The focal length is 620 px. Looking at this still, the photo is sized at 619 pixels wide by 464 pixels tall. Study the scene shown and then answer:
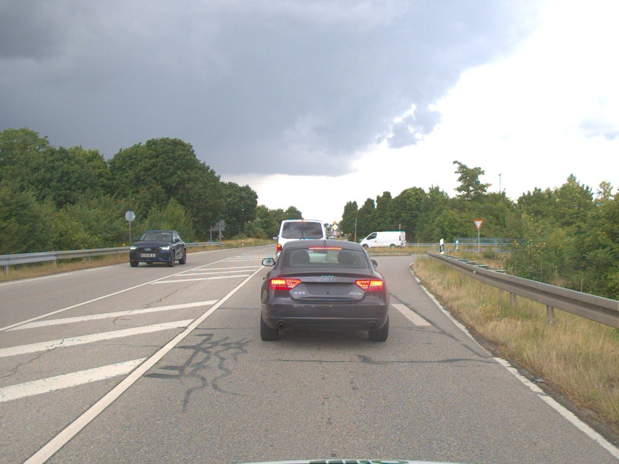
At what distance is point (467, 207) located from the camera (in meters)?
73.6

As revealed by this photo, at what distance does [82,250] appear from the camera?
30.7 meters

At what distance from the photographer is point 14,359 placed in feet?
24.6

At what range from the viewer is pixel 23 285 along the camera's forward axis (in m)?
18.0

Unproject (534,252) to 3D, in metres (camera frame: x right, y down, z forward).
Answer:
(13.63, 1.18, 37.56)

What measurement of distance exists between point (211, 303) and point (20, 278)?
9.44 m

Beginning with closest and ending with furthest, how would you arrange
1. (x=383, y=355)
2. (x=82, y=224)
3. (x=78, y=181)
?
1. (x=383, y=355)
2. (x=82, y=224)
3. (x=78, y=181)

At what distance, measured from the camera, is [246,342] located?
29.0 feet

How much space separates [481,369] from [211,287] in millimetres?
11536

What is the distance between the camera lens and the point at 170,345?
8499 millimetres

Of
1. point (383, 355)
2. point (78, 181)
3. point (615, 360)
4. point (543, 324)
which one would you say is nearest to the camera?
point (615, 360)

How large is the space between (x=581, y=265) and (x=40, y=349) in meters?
28.3

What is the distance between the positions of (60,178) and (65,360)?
57.8 metres

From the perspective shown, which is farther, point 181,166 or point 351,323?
point 181,166

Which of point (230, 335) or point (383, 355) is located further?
point (230, 335)

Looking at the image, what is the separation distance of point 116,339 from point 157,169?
212 feet

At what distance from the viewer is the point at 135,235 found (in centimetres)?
3756

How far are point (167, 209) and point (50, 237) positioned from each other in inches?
1229

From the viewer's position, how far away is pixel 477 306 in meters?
11.4

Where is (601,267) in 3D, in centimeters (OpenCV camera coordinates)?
(1355, 157, 2863)

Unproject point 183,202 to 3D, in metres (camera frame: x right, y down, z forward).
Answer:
(-14.41, -3.28, 71.88)

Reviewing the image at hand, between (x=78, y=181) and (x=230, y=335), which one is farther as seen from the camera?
(x=78, y=181)

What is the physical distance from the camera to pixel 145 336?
9.15 metres
